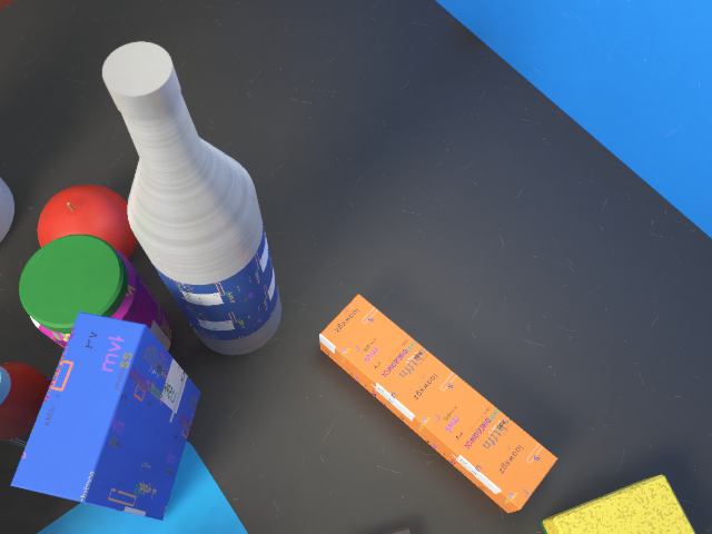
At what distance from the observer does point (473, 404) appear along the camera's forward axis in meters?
0.488

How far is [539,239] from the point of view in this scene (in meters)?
0.590

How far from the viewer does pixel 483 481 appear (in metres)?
0.475

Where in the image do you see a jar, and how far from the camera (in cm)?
[87,287], 42.1 cm

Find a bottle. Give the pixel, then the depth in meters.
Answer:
(194, 208), 0.348 meters

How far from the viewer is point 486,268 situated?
22.72 inches

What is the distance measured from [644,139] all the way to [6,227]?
57.4 centimetres

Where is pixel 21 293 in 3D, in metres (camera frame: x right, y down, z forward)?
(-0.216, 0.017, 0.418)

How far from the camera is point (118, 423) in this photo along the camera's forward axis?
361 mm

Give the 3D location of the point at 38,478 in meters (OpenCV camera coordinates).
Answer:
(-0.166, 0.111, 0.338)

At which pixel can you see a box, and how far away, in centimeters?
[437,404], 48.7 centimeters

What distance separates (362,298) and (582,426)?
203mm

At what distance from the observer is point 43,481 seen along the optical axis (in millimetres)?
338

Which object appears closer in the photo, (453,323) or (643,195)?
(453,323)

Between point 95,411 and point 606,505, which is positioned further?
point 606,505

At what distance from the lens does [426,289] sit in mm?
568

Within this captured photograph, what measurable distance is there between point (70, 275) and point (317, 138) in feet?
0.938

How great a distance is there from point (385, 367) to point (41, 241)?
0.291m

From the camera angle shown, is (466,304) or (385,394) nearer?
(385,394)

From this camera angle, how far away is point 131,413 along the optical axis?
379mm
